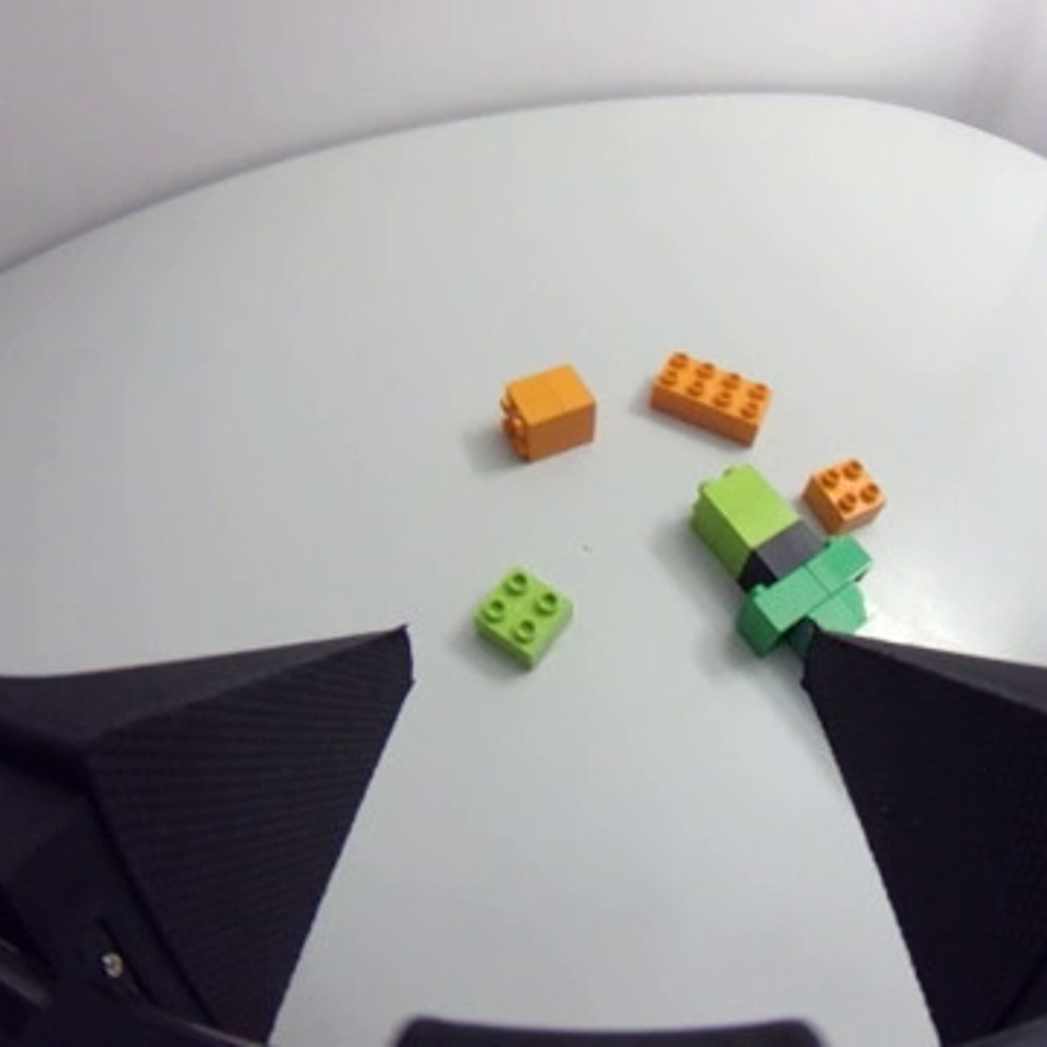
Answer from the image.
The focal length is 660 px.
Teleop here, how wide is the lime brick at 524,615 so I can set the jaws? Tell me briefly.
3 cm wide.
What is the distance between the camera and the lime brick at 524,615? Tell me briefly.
Looks like 27 cm.
